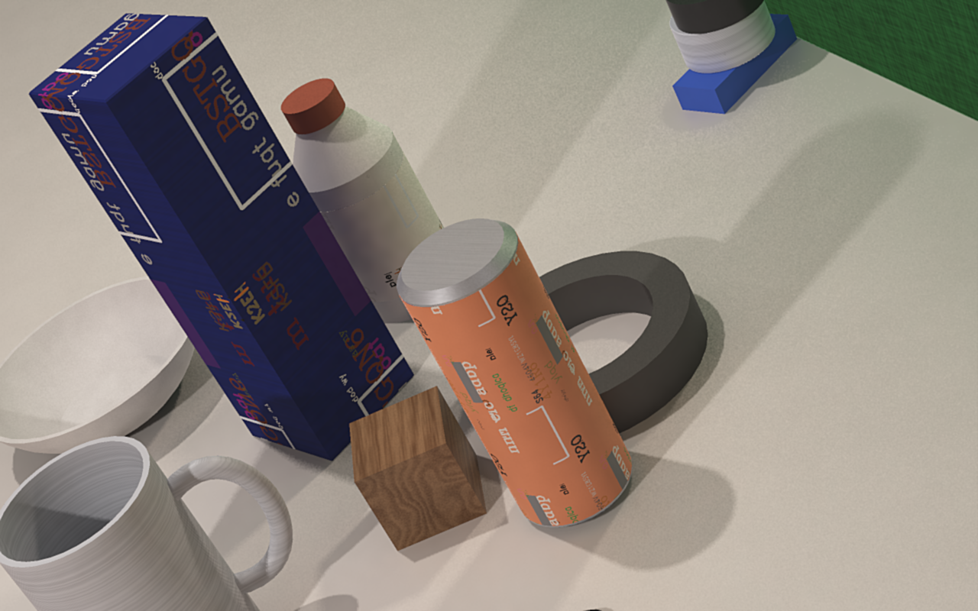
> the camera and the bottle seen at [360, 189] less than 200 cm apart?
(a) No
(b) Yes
b
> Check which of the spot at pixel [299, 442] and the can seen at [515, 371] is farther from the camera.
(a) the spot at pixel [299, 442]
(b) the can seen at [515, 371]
a
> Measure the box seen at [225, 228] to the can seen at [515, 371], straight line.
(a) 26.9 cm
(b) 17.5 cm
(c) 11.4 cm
b
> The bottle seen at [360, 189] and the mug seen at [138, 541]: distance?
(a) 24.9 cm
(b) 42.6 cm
a
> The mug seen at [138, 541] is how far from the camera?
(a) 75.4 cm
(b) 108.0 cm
a
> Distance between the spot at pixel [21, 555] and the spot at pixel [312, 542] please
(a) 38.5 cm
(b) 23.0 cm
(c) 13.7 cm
c
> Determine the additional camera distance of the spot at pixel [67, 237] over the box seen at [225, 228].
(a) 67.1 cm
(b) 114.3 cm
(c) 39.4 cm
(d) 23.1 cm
c
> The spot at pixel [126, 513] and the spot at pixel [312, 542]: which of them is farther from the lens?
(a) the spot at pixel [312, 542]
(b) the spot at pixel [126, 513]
a
